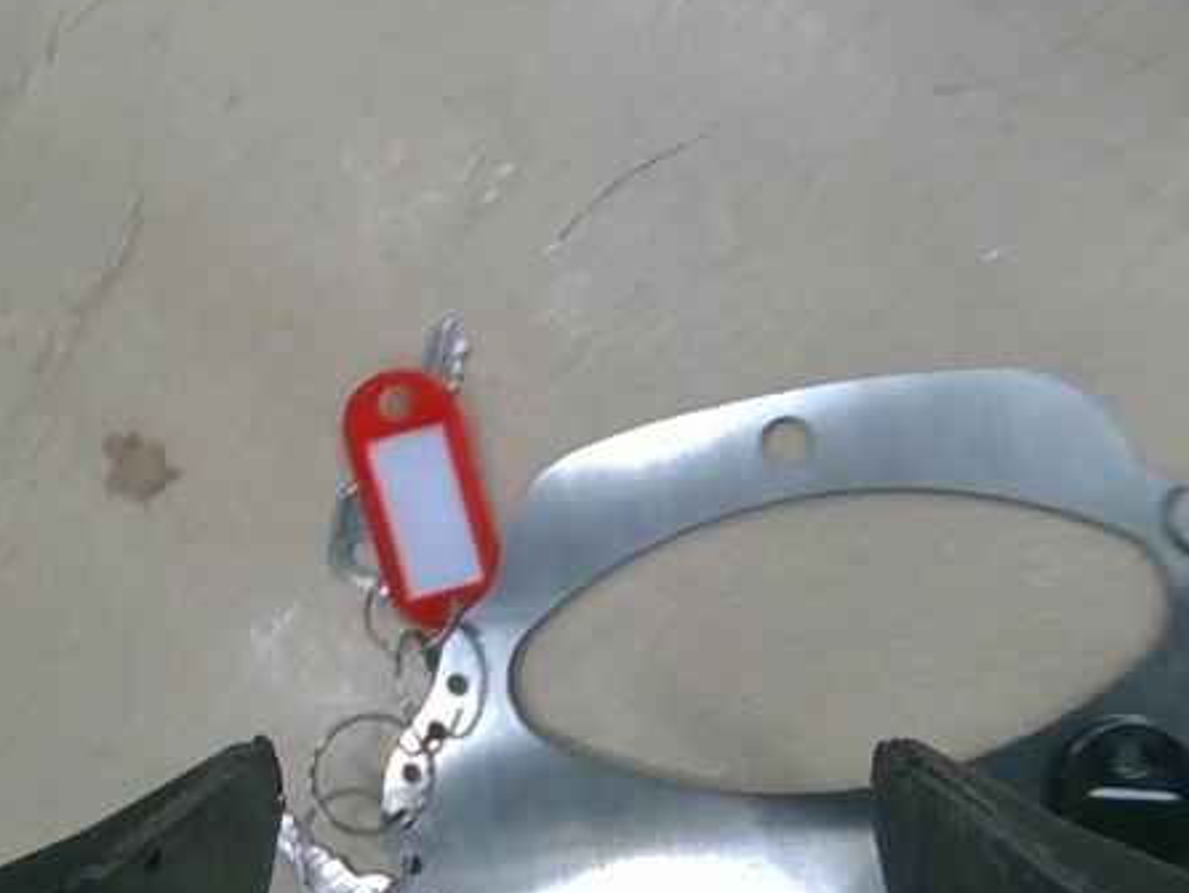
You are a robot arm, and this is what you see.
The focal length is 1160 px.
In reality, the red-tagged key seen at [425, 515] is 0.8 inches wide.
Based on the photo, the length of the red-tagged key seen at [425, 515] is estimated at 1.8 inches.
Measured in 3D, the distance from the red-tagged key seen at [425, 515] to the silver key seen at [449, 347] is 1.3 inches.
